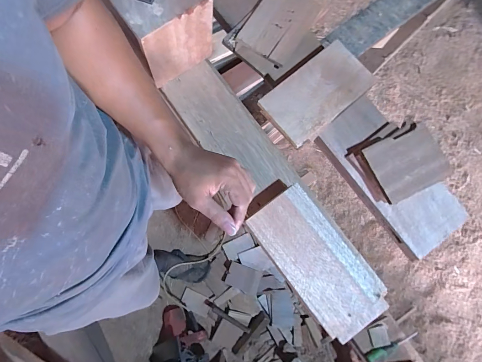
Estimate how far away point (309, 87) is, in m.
0.532
